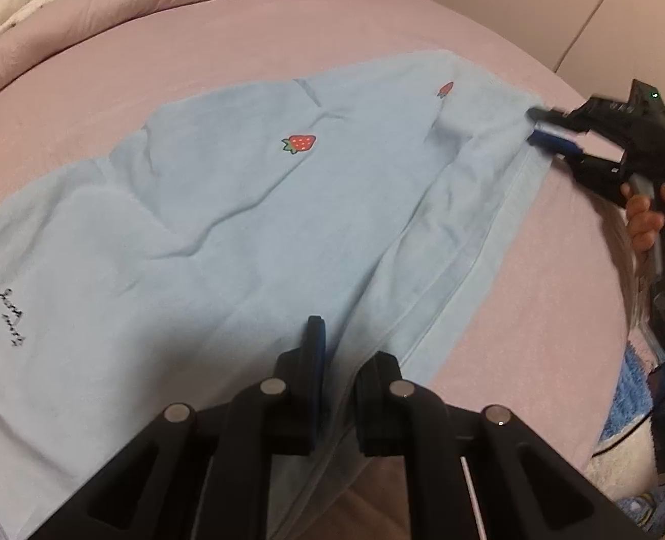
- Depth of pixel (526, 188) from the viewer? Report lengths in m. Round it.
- About 0.18 metres.
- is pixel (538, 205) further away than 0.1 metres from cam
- yes
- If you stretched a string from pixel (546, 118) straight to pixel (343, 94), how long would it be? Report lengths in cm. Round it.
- Roughly 19 centimetres in a straight line.
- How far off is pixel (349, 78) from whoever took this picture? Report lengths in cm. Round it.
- Somewhere near 21 centimetres.
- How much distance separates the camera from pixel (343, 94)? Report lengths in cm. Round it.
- Close to 20 centimetres.
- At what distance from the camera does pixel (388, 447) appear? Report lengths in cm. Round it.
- I'd estimate 7 centimetres.
